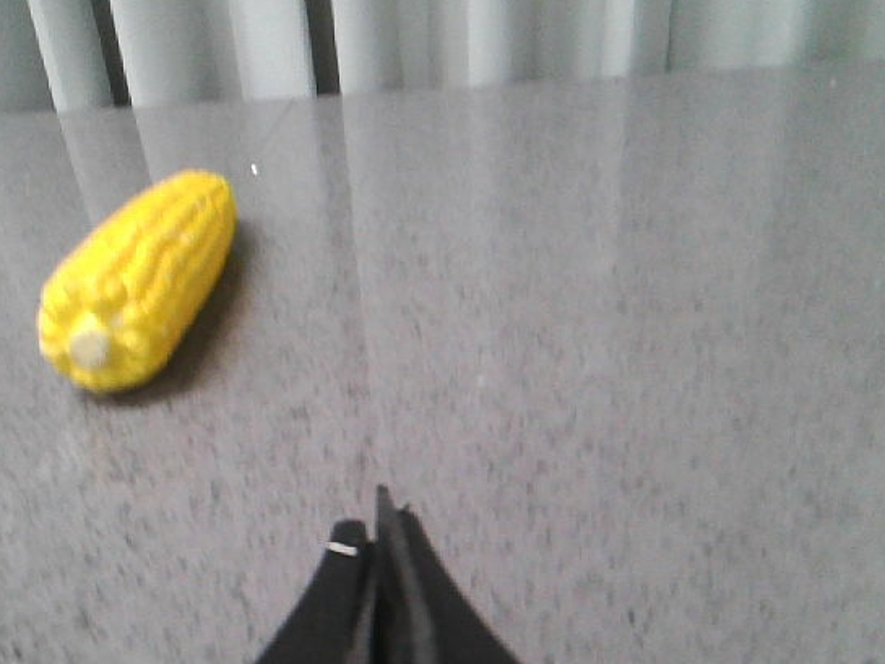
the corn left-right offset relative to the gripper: Left: 88 millimetres.
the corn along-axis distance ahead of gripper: 168 millimetres.
